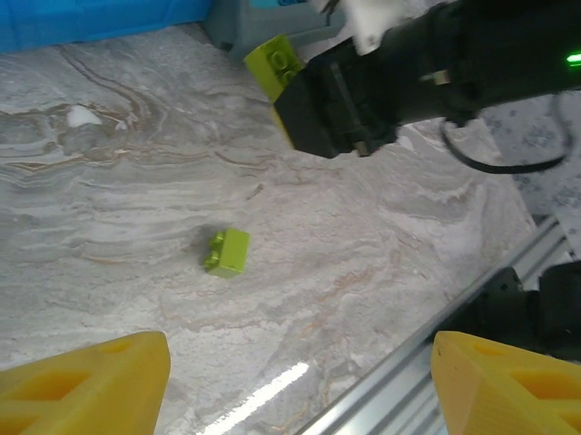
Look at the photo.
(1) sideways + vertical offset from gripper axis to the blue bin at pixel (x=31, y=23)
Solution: That's 16.8 centimetres to the left and 8.7 centimetres up.
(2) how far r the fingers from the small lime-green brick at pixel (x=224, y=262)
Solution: About 17.5 centimetres straight-line.
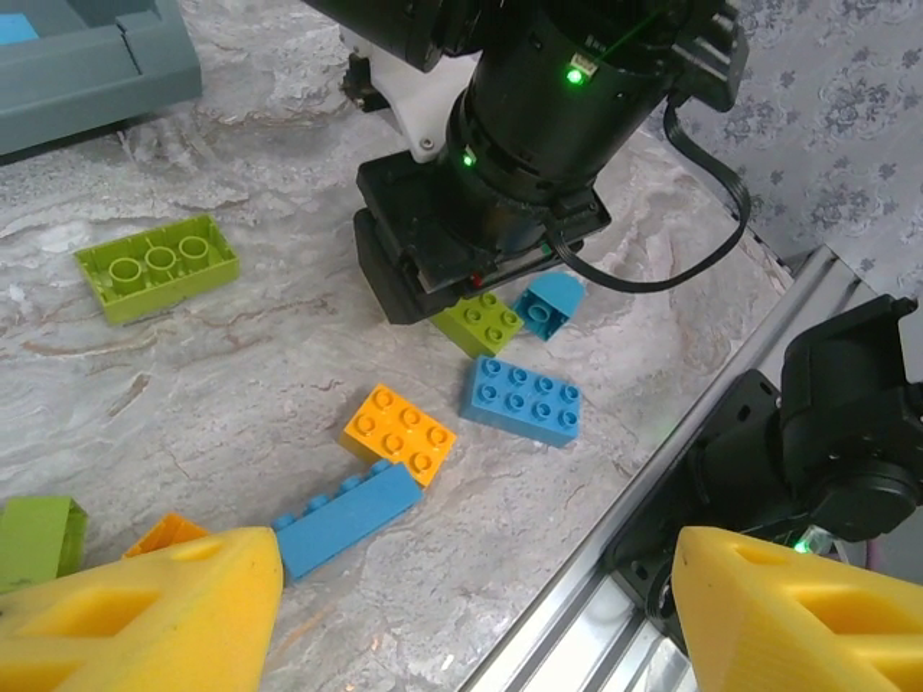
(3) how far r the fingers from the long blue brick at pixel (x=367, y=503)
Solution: About 15.8 centimetres straight-line.
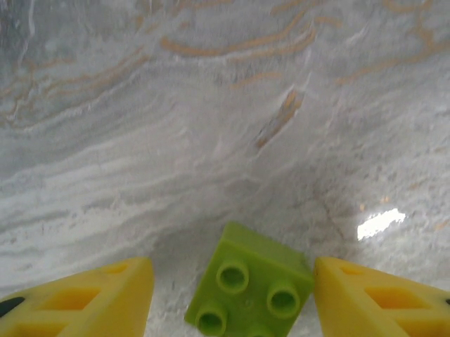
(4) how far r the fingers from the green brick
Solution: About 1.3 centimetres straight-line.
